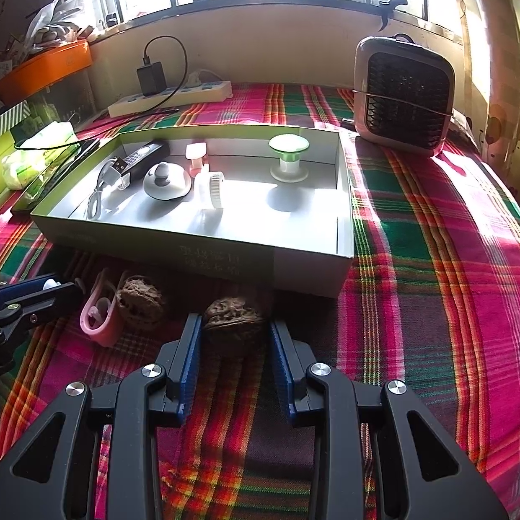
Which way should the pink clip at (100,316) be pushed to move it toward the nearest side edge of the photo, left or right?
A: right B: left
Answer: B
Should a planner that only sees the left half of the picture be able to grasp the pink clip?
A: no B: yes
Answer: B
